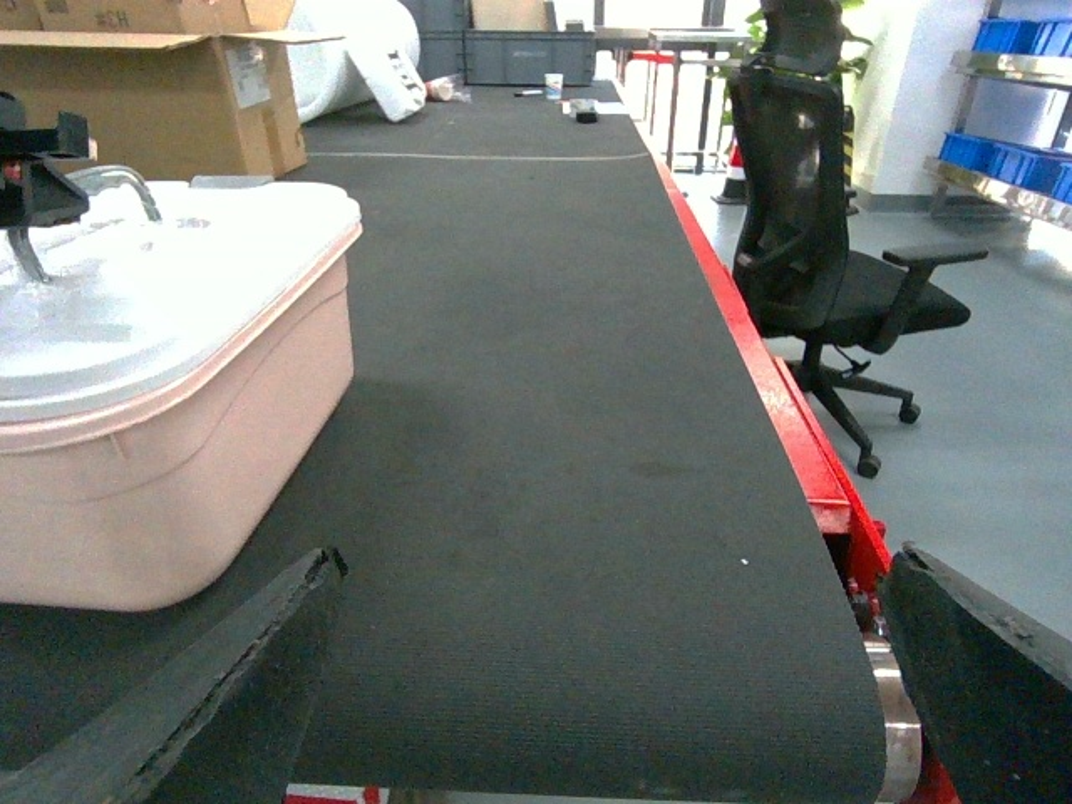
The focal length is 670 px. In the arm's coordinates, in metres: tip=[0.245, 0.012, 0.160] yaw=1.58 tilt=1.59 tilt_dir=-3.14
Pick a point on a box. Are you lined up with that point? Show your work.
Box: at (168, 486)
Spot straight below the gripper: below the image
Error right in the image ~ -0.190 m
Error up in the image ~ 0.183 m
Image right, in the arm's axes = (cos(yaw), sin(yaw)) = (cos(1.58), sin(1.58)) = (-0.009, 1.000)
Image up, in the arm's axes = (-sin(yaw), cos(yaw)) = (-1.000, -0.009)
Move = error right * image right + error up * image up = -0.190 * (-0.009, 1.000) + 0.183 * (-1.000, -0.009) = (-0.181, -0.192) m
New position = tip + move = (0.245, 0.012) + (-0.181, -0.192) = (0.064, -0.180) m
Length of the move = sqrt((-0.181)**2 + (-0.192)**2) = 0.264 m
Lined up (within 0.02 m)? 0.264 >= 0.02, so no
